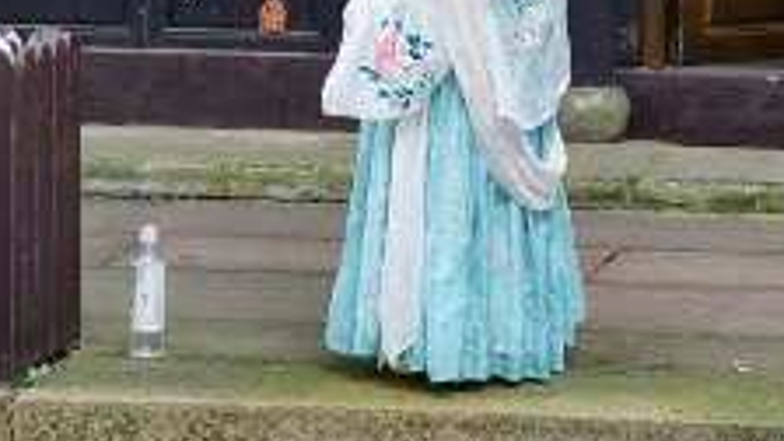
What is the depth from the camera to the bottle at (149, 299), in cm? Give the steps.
Edge pixels: (148, 223), (148, 357)
True span across the line of sight ≈ 25.4 cm
Span in the image = 357 − 223 = 134 px
Focal length ≈ 4340 px
Distance = focal length × true span ÷ span in the image = 4340 × 25.4 ÷ 134 = 822.7 cm
